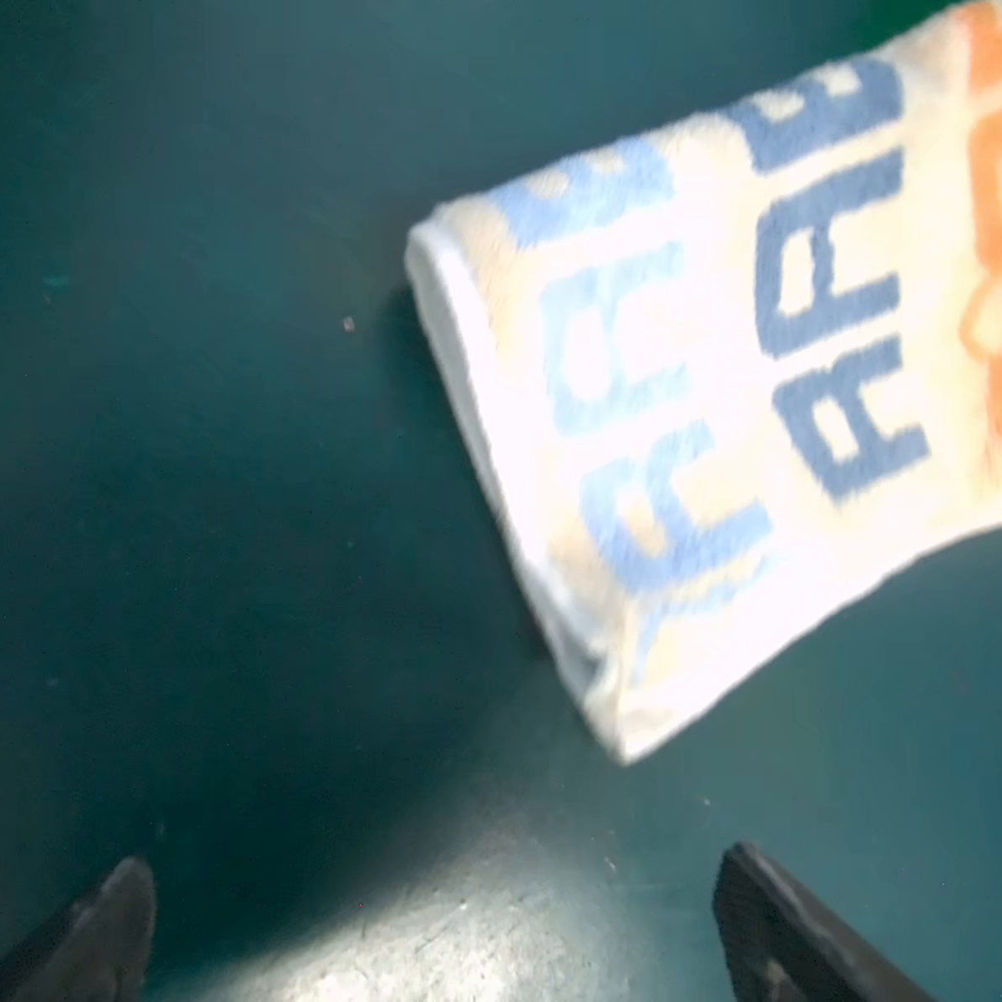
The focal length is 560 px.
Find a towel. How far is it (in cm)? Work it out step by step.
Pixel: (857, 321)
Opposite edges: (799, 79), (974, 533)
Size in pixels = √((974 - 799)² + (533 - 79)²) = 487 px
Real size ≈ 13.0 cm
Depth = focal length · real size / size in pixels = 560 · 13.0 / 487 = 14.9 cm
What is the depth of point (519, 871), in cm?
13.1
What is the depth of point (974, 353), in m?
0.162
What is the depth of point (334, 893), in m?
0.119
